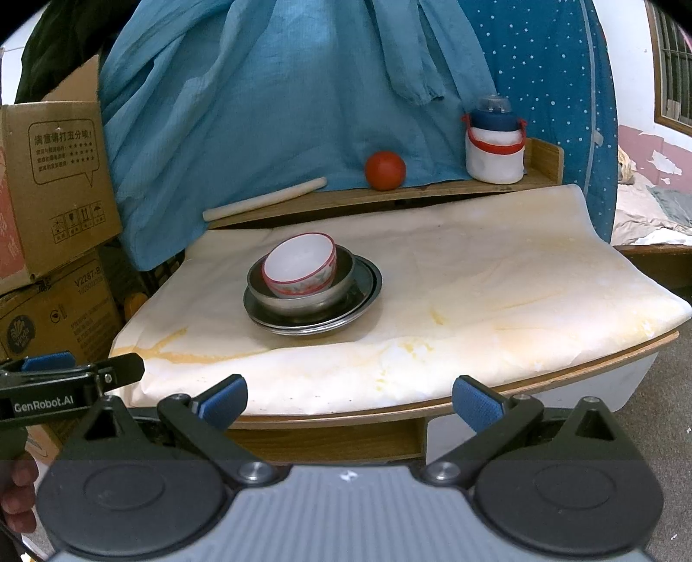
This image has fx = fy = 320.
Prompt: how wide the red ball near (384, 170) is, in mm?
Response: 72

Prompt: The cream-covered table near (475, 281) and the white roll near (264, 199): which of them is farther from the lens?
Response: white roll

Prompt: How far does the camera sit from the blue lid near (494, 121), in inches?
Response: 18

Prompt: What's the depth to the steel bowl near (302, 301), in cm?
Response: 33

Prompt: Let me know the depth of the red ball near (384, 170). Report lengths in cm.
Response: 52

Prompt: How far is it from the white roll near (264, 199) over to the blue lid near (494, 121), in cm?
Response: 43

